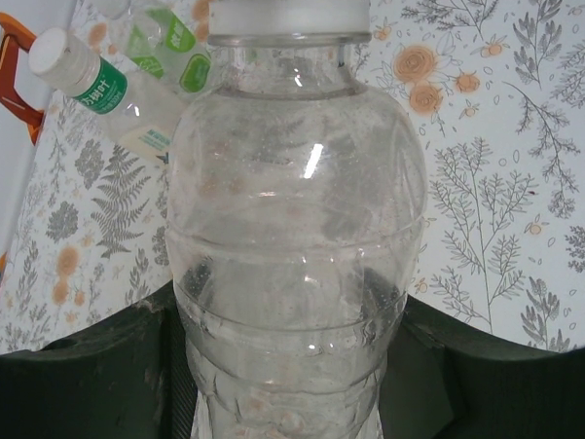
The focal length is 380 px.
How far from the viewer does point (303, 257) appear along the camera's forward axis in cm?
8.5

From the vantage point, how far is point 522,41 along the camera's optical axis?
348 millimetres

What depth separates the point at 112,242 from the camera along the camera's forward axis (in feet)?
1.559

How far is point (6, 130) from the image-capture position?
580mm

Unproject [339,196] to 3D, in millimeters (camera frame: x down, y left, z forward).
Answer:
(-5, -10, 85)

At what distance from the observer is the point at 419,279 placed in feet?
1.091

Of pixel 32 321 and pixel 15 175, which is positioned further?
pixel 15 175

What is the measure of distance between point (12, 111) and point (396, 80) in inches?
22.99

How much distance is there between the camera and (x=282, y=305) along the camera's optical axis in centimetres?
8.6

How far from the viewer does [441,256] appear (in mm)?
331

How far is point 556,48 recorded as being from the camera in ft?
1.105

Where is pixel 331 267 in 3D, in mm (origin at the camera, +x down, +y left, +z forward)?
(11, -9, 85)

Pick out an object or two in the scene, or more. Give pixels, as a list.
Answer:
- clear bottle (295, 235)

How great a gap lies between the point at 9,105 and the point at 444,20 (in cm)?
62.9

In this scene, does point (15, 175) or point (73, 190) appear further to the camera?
point (15, 175)

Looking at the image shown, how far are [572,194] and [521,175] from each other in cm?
3.9

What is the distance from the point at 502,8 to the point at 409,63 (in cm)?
9.3

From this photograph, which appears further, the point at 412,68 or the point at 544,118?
the point at 412,68
